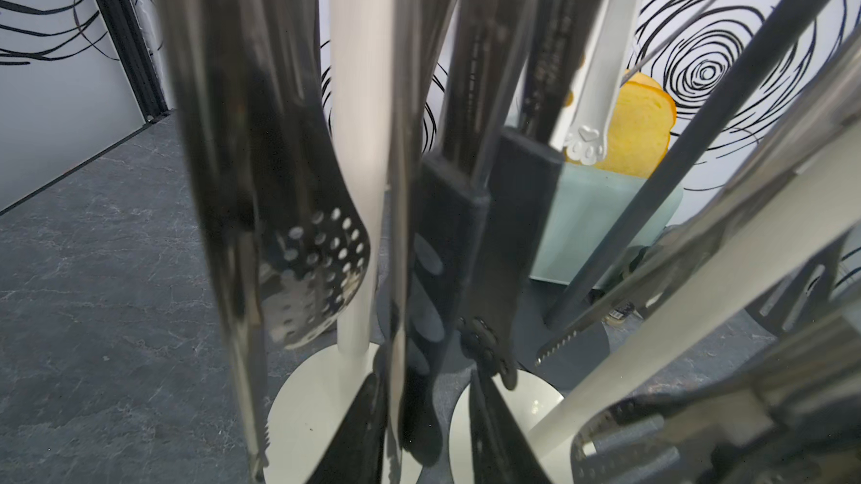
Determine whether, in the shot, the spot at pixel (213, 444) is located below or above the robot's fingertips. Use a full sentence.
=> In the shot, the spot at pixel (213, 444) is below the robot's fingertips.
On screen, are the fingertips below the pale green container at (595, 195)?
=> Yes.
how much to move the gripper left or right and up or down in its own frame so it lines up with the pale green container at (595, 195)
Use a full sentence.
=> The alignment correction needed for the pale green container at (595, 195) in the gripper's own frame is 177mm to the right and 63mm down.
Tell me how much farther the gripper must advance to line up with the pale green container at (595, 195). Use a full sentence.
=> The forward offset of the pale green container at (595, 195) from the gripper's fingertips along the gripper's pointing direction is 255mm.
